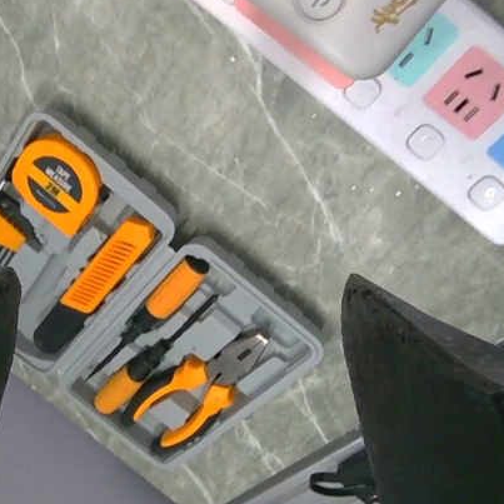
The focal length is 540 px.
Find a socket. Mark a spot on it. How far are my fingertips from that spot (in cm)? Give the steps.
Where the fingertips would meet: pixel (180, 280), depth ≈ 14.9 cm
Socket: pixel (478, 89), depth ≈ 25.8 cm
Forward = object depth - fingertip depth = 25.8 - 14.9 = 10.9 cm
Right of the fingertips ≈ 13.9 cm
Down from the fingertips ≈ -7.9 cm
Straight-line distance = √(forward² + right² + down²) = √(10.9² + 13.9² + (-7.9)²) = 19.4 cm
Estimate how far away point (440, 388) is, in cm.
8.4
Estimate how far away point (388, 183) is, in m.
0.321
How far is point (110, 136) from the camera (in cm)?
36.0
